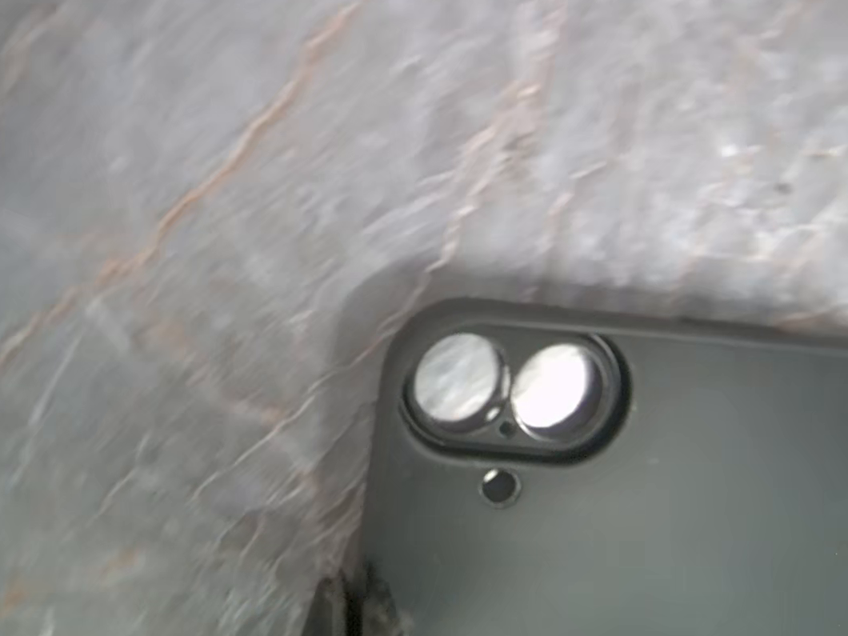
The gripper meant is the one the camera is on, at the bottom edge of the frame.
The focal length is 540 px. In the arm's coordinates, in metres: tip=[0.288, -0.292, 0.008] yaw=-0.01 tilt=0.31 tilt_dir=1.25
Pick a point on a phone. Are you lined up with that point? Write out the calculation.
Phone: at (724, 538)
Spot straight below the gripper: (348, 587)
Offset right in the picture ≈ 0.070 m
Offset up in the picture ≈ 0.008 m
Picture right, in the arm's axes = (cos(yaw), sin(yaw)) = (cos(-0.01), sin(-0.01)) = (1.000, -0.010)
Picture up, in the arm's axes = (-sin(yaw), cos(yaw)) = (0.010, 1.000)
Move = offset right * picture right + offset up * picture up = 0.070 * (1.000, -0.010) + 0.008 * (0.010, 1.000) = (0.070, 0.007) m
New position = tip + move = (0.288, -0.292) + (0.070, 0.007) = (0.358, -0.285) m
Length of the move = sqrt(0.070^2 + 0.007^2) = 0.070 m
Lined up (within 0.02 m)? 0.070 >= 0.02, so no
